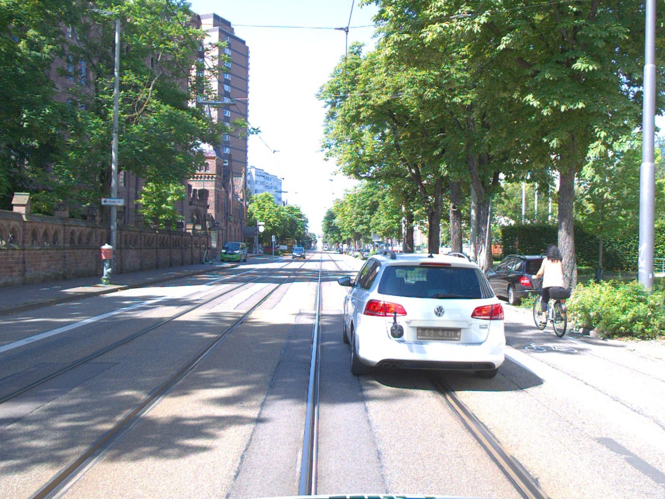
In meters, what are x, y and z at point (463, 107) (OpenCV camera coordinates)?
(4.87, -5.02, 24.76)

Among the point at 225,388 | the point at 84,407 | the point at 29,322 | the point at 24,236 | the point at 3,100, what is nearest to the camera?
the point at 84,407

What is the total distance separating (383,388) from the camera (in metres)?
7.20

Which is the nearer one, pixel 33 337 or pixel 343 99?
pixel 33 337

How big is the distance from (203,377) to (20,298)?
1188 cm

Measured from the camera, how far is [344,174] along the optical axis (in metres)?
47.1

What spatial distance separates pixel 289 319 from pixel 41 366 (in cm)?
594

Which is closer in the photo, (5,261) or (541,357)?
(541,357)

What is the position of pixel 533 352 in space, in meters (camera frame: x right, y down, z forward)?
(3.10, 1.51, 10.31)

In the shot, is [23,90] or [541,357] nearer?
[541,357]

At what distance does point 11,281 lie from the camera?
20916 mm

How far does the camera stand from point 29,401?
6.48 m

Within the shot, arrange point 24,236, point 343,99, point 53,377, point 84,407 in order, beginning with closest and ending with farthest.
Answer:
1. point 84,407
2. point 53,377
3. point 24,236
4. point 343,99

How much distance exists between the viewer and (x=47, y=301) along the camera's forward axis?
17338mm

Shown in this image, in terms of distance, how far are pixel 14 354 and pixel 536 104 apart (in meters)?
12.0

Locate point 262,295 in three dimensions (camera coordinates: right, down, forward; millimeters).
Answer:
(-2100, 1321, 20370)

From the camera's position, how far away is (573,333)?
12642mm

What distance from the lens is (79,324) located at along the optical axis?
42.0 ft

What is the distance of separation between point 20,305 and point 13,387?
985 centimetres

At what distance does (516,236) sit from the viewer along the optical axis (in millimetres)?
37664

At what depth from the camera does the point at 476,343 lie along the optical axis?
22.2ft

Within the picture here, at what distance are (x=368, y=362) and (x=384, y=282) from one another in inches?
32.4

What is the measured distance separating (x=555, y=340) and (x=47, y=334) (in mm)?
8636
